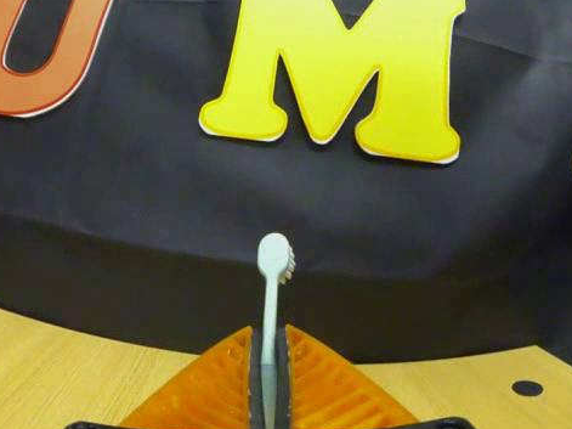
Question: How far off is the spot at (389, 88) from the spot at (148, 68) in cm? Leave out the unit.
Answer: 29.1

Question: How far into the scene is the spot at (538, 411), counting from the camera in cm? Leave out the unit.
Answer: 35.2

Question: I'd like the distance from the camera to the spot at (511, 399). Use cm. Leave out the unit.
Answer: 39.0

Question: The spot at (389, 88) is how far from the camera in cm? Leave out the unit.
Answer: 43.0

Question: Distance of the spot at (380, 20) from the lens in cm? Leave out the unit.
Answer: 42.0

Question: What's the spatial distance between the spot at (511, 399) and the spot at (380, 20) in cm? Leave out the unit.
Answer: 57.9

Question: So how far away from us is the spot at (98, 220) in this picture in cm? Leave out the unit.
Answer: 41.9

